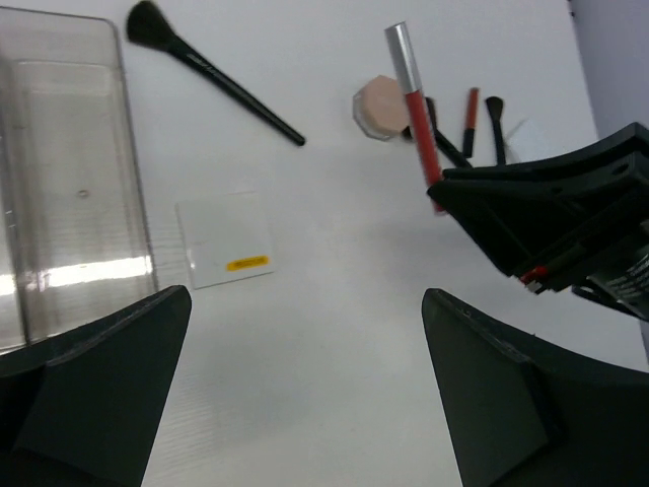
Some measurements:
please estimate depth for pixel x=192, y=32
Approximately 37 cm.
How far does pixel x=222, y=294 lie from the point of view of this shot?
Approximately 35 cm.
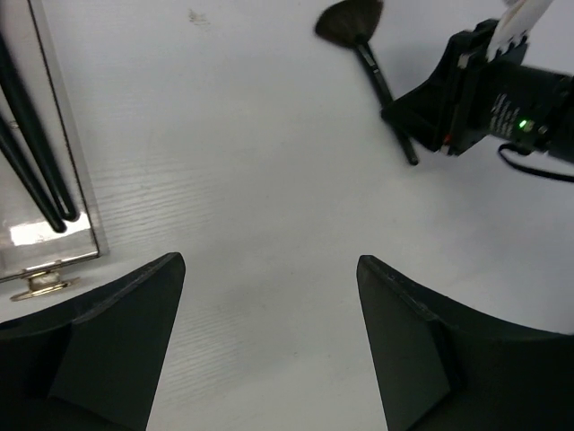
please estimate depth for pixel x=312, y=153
Approximately 34 cm.
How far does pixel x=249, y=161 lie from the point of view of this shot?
Approximately 32 cm.
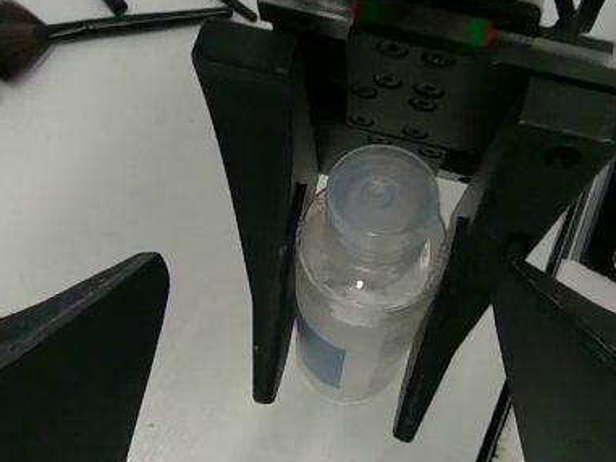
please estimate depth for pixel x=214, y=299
Approximately 42 cm.
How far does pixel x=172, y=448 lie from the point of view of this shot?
Approximately 39 cm.
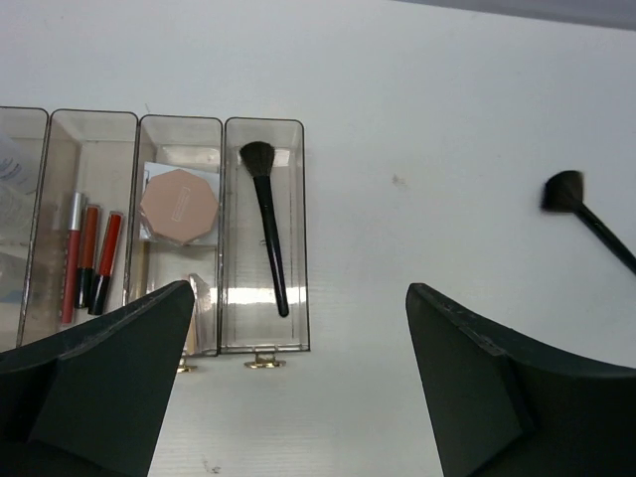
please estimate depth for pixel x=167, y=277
Approximately 39 cm.
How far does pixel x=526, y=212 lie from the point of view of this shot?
Approximately 47 cm.
